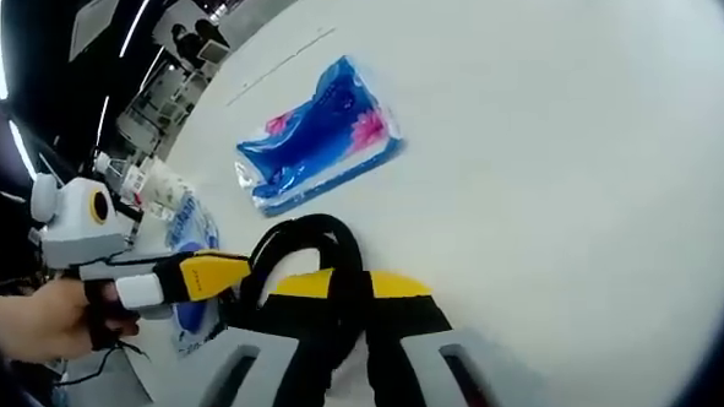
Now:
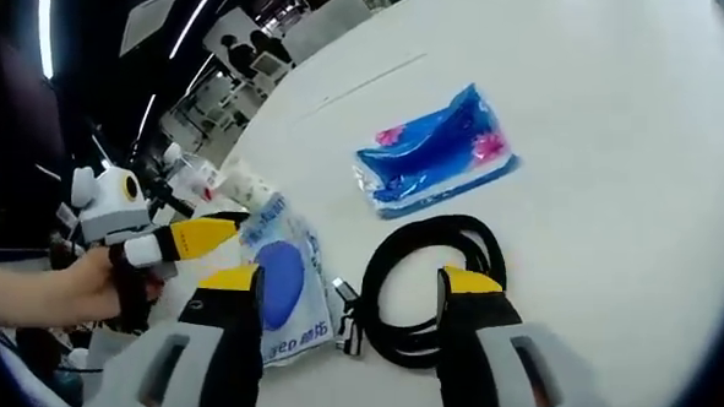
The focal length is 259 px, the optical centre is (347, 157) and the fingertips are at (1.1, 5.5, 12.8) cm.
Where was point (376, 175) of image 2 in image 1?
[257, 170]
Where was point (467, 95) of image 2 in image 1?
[339, 69]
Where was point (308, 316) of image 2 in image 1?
[210, 319]
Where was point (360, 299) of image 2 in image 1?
[239, 304]
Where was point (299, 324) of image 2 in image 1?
[206, 326]
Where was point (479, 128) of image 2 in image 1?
[361, 106]
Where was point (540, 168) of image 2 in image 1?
[428, 151]
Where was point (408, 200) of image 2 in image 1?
[285, 195]
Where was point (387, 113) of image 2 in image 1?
[292, 94]
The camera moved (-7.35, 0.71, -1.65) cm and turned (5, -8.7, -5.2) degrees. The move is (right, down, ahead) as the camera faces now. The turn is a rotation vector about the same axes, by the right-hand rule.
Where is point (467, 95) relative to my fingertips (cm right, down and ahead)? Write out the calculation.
In image 1: (339, 69)
Lens distortion: too large to triangulate
Estimated depth ≈ 19.2 cm
Right of the camera ≈ 9.8 cm
Down from the camera ≈ -5.1 cm
Offset = (right, down, depth) - fingertips = (9.8, -5.1, 19.2) - (1.1, 5.5, 12.8) = (8.7, -10.6, 6.4) cm
Between the fingers? no
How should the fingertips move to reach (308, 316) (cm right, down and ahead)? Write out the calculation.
In image 1: (210, 319)
Lens distortion: too large to triangulate
Estimated depth ≈ 18.7 cm
Right of the camera ≈ -3.3 cm
Down from the camera ≈ 13.5 cm
Offset = (right, down, depth) - fingertips = (-3.3, 13.5, 18.7) - (1.1, 5.5, 12.8) = (-4.4, 8.0, 5.9) cm
Between the fingers? no
